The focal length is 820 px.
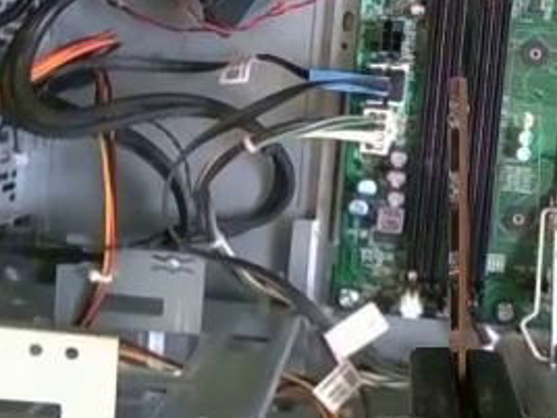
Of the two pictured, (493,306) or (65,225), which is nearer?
(493,306)

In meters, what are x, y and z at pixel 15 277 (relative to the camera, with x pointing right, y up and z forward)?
(-0.108, -0.027, 0.366)

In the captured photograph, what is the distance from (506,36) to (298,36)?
9.3 cm

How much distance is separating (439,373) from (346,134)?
0.616 ft

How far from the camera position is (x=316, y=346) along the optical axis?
0.364m

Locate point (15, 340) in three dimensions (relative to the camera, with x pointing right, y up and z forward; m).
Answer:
(-0.072, -0.035, 0.245)

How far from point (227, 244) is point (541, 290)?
0.147 meters

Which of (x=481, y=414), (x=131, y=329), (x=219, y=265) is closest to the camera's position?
(x=481, y=414)

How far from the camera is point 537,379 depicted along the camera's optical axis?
33.8 centimetres

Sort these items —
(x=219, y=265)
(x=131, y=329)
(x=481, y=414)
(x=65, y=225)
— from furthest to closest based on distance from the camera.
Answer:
1. (x=65, y=225)
2. (x=219, y=265)
3. (x=131, y=329)
4. (x=481, y=414)

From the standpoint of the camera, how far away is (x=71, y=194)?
1.300 feet

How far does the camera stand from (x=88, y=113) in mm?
315

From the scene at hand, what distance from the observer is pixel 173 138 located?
0.343m

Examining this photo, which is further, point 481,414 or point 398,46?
point 398,46

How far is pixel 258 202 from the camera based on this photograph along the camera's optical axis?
0.391 metres

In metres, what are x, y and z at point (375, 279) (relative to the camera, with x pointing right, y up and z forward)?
(0.045, -0.032, 0.377)

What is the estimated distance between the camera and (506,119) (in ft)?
1.169

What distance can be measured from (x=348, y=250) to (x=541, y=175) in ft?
0.307

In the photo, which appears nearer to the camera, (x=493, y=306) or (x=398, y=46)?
(x=398, y=46)

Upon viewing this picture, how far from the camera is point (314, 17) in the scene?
0.367 m

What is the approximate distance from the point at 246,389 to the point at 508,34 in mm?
183

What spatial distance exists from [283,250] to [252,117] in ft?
0.273

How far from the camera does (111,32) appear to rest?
1.162ft
